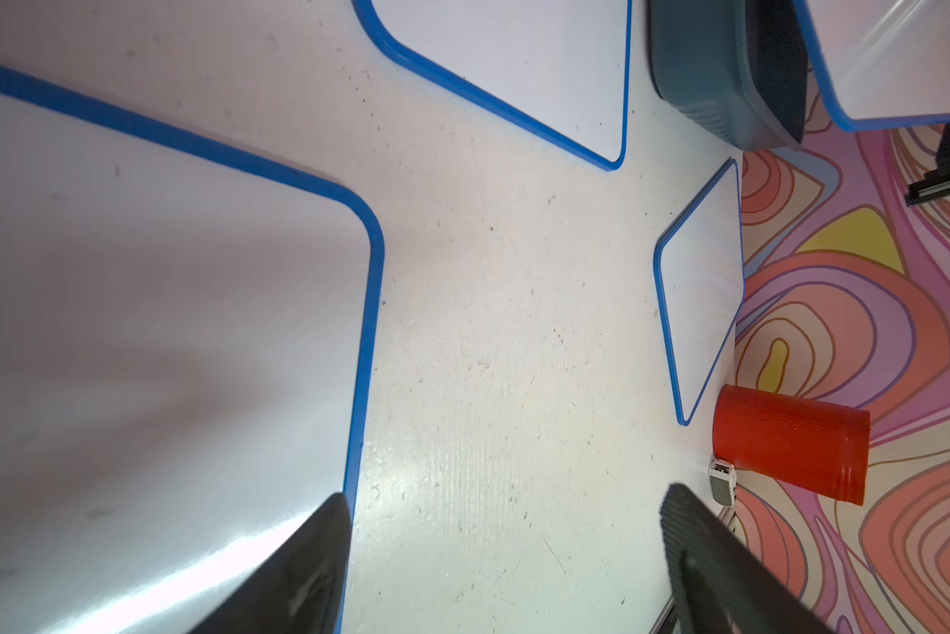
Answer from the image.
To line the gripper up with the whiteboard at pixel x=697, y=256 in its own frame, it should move 23.7 centimeters to the right and 4.8 centimeters down.
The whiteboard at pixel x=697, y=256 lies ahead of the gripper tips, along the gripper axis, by 33.7 centimeters.
